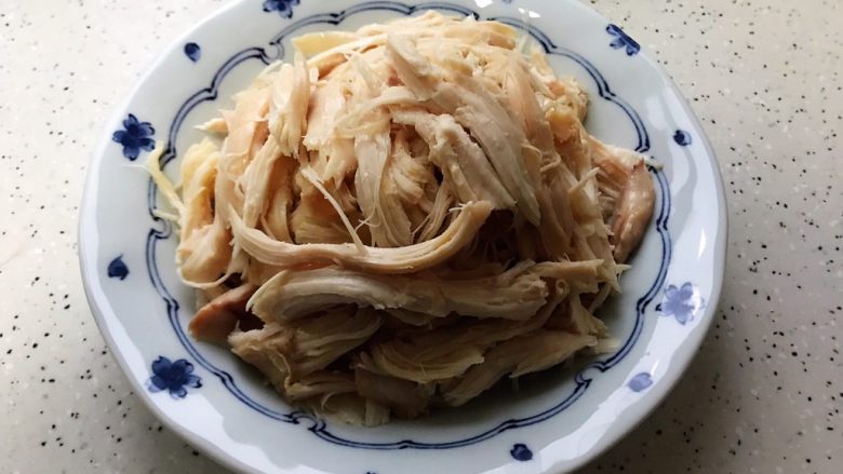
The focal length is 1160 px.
Is the food on plate's width bigger than 390 mm?
=> No
In this picture, how far from the camera is the browned chicken piece at <224, 315>?
=> 391 mm
How much is the distance from the browned chicken piece at <224, 315> to the food on plate at <405, 220>?
=> 70 mm
